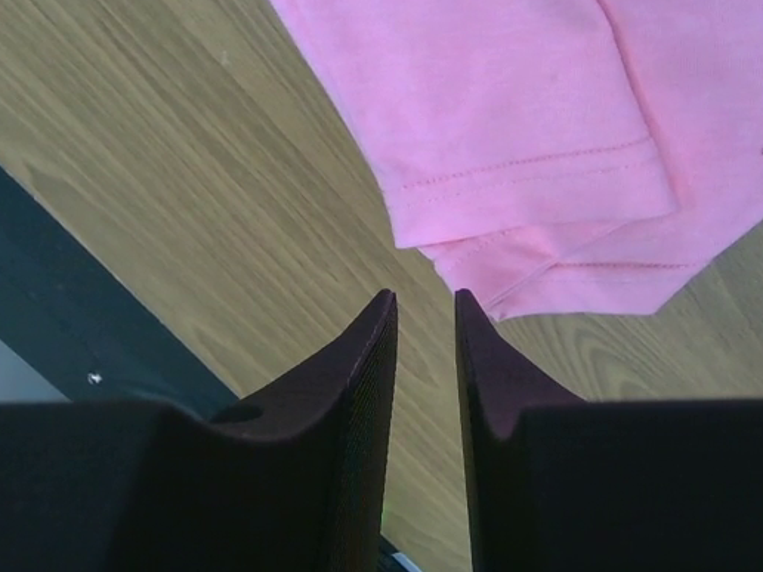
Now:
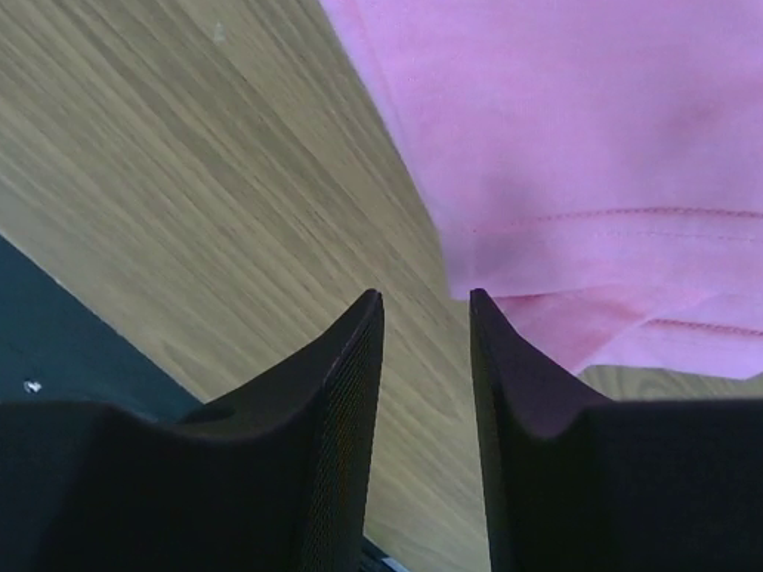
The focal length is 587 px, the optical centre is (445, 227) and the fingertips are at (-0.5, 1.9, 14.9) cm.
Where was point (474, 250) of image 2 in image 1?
[408, 205]
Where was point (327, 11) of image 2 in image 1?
[288, 29]
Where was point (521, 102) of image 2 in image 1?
[430, 85]
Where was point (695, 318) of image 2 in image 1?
[596, 258]
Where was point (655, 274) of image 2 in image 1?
[547, 213]
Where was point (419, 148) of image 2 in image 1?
[360, 127]
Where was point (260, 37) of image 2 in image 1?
[253, 58]
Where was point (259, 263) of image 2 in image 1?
[264, 245]
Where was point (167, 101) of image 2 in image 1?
[192, 113]
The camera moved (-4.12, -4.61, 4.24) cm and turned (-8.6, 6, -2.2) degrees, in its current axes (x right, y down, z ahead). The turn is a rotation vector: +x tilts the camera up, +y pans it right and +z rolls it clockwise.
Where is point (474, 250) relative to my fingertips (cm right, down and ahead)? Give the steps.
Match in image 1: (408, 205)
Lens distortion: small
Without the rotation = (408, 205) rotated by (8.6, -6, 2.2) degrees = (347, 112)
Disparity in y = 112 - 250 = -138 px
Pixels from centre = 112 - 227 = -115 px
Depth = (focal length · move down - pixels from centre · move ahead) / disparity = (587 · (-4.61) - (-115) · 4.24) / (-138) = (-2706.07 - (-487.6)) / (-138) = -2218.47 / (-138) = 16.1 cm
Right of the camera = (x - centre x) · depth / focal length = (474 - 445) · 16.1 / 587 = 0.8 cm
Down from the camera = (y - centre y) · depth / focal length = (250 - 227) · 16.1 / 587 = 0.6 cm
Offset = (right, down, depth) - fingertips = (0.8, 0.6, 16.1) - (-0.5, 1.9, 14.9) = (1.3, -1.3, 1.2) cm
Is that point where the fingertips would close? no
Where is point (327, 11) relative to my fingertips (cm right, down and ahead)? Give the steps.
Match in image 1: (288, 29)
Lens distortion: small
Without the rotation = (288, 29) rotated by (8.6, -6, 2.2) degrees = (217, -93)
Disparity in x = 217 - 327 = -110 px
Pixels from centre = 217 - 445 = -228 px
Depth = (focal length · move right - pixels from centre · move ahead) / disparity = (587 · (-4.12) - (-228) · 4.24) / (-110) = (-2418.44 - (-966.72)) / (-110) = -1451.72 / (-110) = 13.2 cm
Right of the camera = (x - centre x) · depth / focal length = (327 - 445) · 13.2 / 587 = -2.7 cm
Down from the camera = (y - centre y) · depth / focal length = (11 - 227) · 13.2 / 587 = -4.9 cm
Offset = (right, down, depth) - fingertips = (-2.7, -4.9, 13.2) - (-0.5, 1.9, 14.9) = (-2.2, -6.8, -1.7) cm
Is that point where the fingertips would close? no
